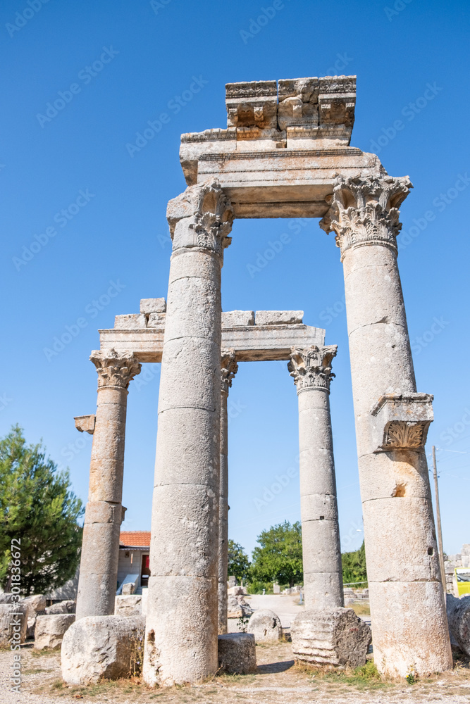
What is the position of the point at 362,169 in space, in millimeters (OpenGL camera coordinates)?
(2543, 3646, -10914)

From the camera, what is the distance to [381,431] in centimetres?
850

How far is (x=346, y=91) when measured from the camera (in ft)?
36.2

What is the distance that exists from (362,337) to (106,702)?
6.62m

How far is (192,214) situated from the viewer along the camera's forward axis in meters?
10.5

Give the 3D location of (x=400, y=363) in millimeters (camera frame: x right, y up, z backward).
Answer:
(2772, -195, -9164)

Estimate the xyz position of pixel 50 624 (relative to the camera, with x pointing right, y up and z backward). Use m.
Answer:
(-5.07, -7.49, -15.05)

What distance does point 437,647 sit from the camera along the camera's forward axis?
765 cm

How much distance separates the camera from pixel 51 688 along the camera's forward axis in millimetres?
8188

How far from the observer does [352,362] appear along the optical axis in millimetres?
9648

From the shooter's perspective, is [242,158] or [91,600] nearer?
[242,158]

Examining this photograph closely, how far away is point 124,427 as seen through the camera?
17.0 meters

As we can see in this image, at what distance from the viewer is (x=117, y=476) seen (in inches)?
641

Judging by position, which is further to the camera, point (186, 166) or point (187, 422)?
point (186, 166)

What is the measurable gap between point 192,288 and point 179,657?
230 inches

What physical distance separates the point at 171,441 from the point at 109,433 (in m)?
8.31

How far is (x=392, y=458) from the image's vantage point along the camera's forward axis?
859 centimetres

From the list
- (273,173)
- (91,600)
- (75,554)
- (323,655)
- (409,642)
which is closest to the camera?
(409,642)

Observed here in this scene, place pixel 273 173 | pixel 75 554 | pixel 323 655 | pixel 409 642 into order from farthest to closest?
pixel 75 554
pixel 273 173
pixel 323 655
pixel 409 642

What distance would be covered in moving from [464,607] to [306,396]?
8.99 meters

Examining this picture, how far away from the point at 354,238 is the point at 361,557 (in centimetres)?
6294

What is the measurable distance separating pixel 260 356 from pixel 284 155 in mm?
8683
